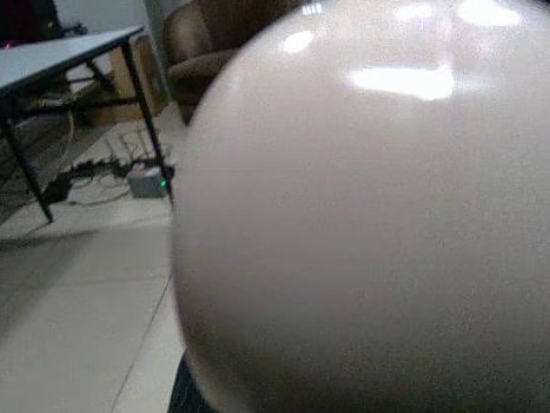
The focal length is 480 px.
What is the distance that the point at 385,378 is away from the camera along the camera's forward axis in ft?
0.202

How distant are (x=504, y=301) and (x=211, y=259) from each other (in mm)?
41

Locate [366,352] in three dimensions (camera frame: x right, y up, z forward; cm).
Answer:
(1.2, -1.9, 6.2)

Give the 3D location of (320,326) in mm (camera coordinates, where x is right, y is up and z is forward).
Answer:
(6, -16, 65)

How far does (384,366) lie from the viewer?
0.061 m

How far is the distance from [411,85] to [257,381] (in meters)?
0.049

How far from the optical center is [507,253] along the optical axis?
60 mm

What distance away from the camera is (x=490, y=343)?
2.40 inches

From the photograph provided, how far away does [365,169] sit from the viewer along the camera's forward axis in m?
0.061

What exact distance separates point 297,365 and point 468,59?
1.94 inches

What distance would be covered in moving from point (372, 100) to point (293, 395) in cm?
4.4

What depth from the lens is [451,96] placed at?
2.52 inches

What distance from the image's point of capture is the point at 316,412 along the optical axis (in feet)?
0.229

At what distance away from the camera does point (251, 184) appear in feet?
0.217

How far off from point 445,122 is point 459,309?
0.079 feet

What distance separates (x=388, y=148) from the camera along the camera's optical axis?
61 millimetres

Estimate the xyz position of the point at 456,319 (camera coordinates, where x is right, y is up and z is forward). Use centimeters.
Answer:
(2.3, -1.4, 6.0)
